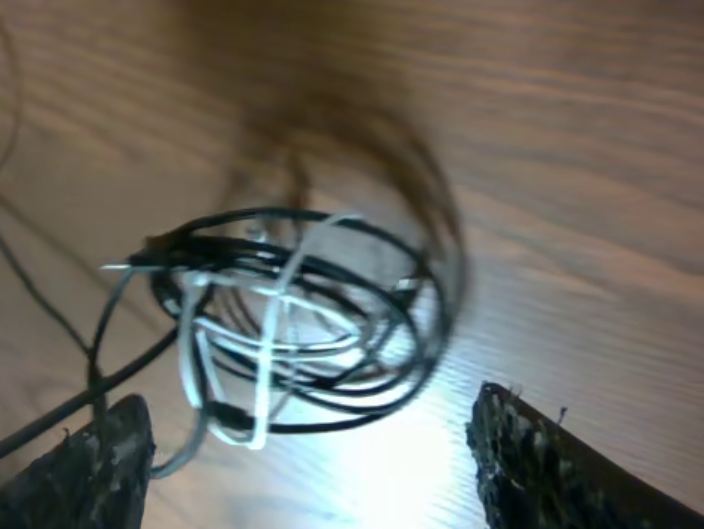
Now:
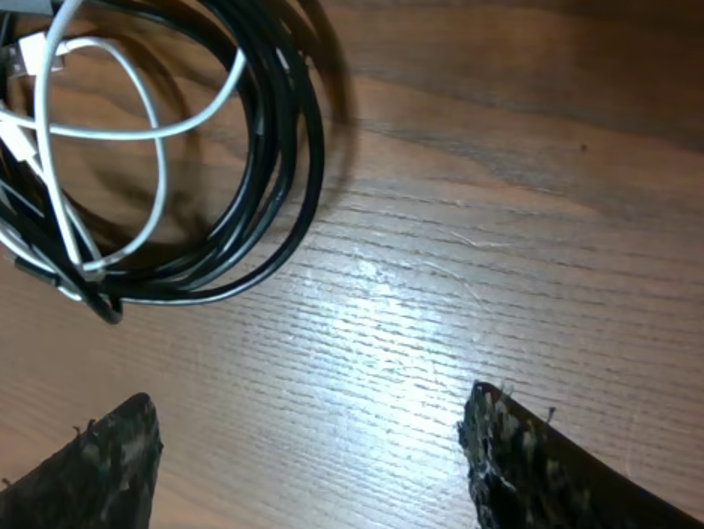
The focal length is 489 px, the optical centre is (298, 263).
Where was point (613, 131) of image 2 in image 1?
[638, 253]
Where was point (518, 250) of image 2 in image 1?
[569, 317]
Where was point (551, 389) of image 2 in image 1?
[579, 413]
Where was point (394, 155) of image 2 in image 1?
[495, 245]
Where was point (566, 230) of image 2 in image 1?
[602, 309]
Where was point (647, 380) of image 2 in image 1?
[644, 414]
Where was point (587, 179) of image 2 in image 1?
[619, 279]
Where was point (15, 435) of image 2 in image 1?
hidden
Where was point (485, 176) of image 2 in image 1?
[554, 267]
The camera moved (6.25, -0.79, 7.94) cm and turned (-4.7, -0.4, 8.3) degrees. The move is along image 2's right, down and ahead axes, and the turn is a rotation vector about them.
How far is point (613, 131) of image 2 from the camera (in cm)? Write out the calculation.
Match in image 1: (638, 253)
Lens distortion: small
With the camera's turn undone = (638, 253) rotated by (4.7, 0.4, -8.3) degrees = (638, 163)
Parallax in y = 163 - 131 = 32 px
Pixels from centre = 163 - 263 = -100 px
Depth = (focal length * move down - pixels from centre * move ahead) / parallax = (489 * (-0.79) - (-100) * 7.94) / 32 = (-386.31 - (-794)) / 32 = 407.69 / 32 = 12.7 cm
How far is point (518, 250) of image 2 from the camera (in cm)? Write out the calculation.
Match in image 1: (569, 317)
Lens distortion: small
With the camera's turn undone = (569, 317) rotated by (4.7, 0.4, -8.3) degrees = (575, 237)
Parallax in x = 575 - 518 = 57 px
Pixels from centre = 575 - 298 = 277 px
Depth = (focal length * move right - pixels from centre * move ahead) / parallax = (489 * 6.25 - 277 * 7.94) / 57 = (3056.25 - 2199.38) / 57 = 856.87 / 57 = 15.0 cm
